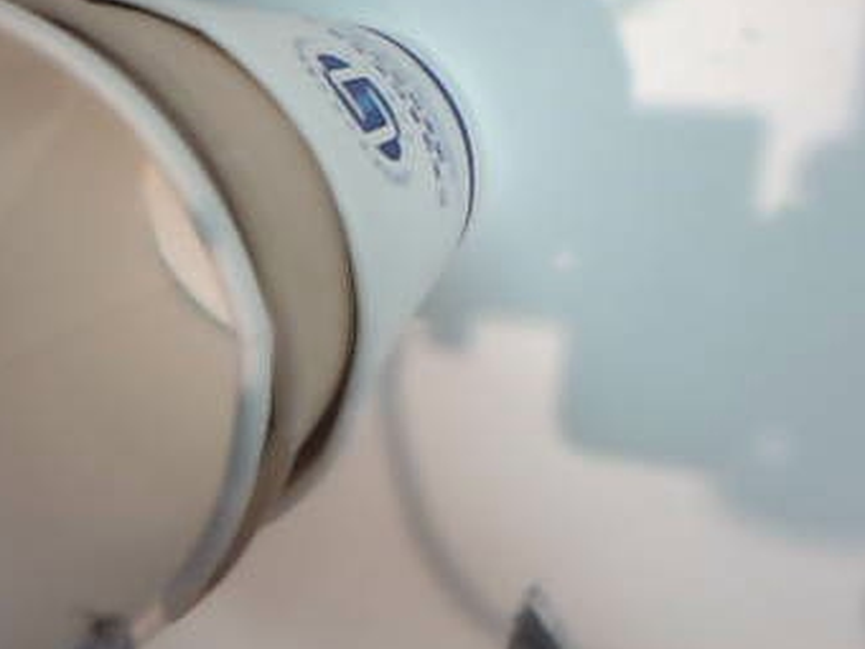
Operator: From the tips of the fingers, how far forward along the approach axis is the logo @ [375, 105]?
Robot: 2.9 in
